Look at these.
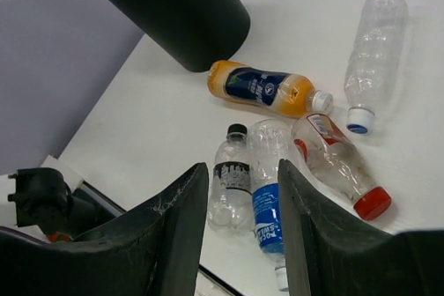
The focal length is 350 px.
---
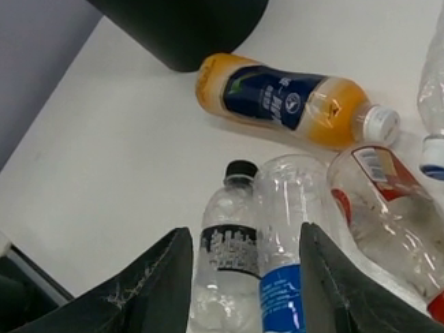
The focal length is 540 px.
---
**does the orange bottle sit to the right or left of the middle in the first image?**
Right.

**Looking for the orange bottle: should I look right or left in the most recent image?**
Right.

